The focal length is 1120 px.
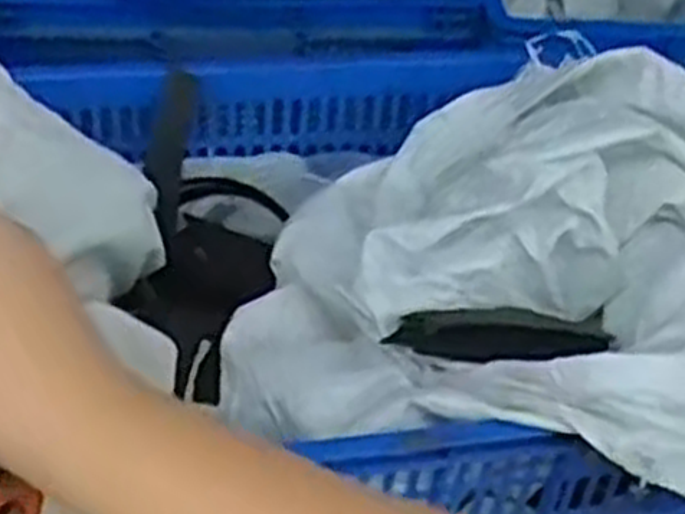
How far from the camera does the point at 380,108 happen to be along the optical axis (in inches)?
37.00

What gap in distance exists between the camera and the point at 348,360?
0.734 metres

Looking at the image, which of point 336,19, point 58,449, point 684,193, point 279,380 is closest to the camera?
point 58,449

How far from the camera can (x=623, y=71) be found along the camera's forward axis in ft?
2.716

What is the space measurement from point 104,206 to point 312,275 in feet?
0.572

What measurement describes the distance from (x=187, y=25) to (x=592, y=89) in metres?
0.470

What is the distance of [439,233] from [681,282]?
0.160 meters

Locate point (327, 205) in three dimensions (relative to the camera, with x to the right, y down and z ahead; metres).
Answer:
(-0.012, -0.040, 0.872)

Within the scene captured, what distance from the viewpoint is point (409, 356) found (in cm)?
74.2

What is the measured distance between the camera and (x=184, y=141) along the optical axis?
91.0cm

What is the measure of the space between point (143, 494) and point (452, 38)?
0.887m

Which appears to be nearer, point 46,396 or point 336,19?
point 46,396

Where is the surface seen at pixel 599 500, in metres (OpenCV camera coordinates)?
(0.171, 0.162, 0.746)

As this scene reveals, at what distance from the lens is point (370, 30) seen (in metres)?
1.172

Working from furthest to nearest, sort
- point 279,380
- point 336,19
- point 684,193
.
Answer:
point 336,19 > point 684,193 > point 279,380

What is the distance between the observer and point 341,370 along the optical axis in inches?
28.22

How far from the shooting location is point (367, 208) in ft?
2.825

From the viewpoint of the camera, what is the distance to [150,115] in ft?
2.949

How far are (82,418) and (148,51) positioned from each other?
33.54 inches

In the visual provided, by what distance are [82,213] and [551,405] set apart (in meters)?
0.321

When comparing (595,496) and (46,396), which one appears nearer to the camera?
(46,396)

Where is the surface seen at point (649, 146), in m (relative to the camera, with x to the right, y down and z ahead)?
(0.211, -0.076, 0.773)

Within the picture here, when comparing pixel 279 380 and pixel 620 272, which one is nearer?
pixel 279 380
